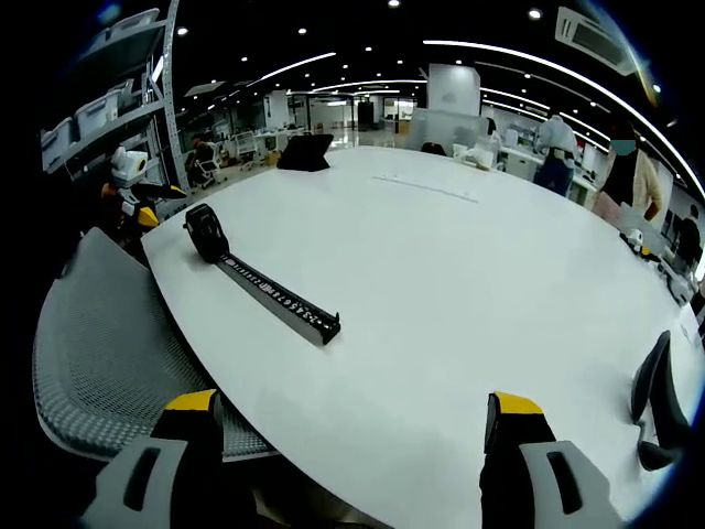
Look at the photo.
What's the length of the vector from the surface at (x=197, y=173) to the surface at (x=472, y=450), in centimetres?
475.4
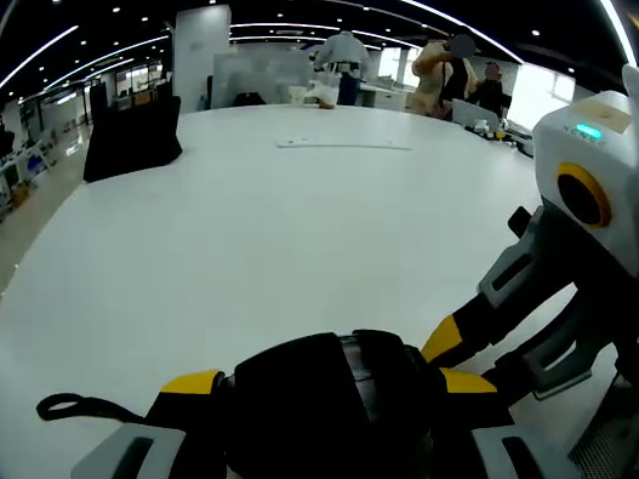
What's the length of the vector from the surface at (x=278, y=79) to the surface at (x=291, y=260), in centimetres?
105.6
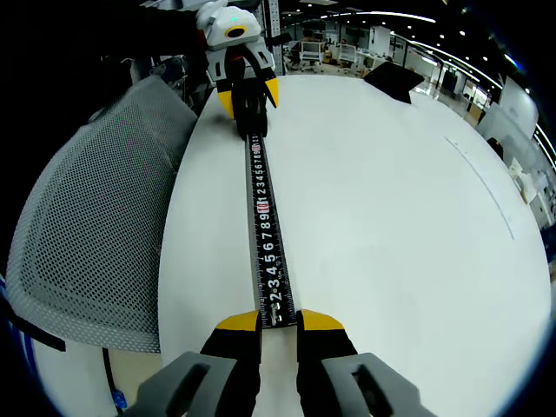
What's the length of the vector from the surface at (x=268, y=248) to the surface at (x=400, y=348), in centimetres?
14.6
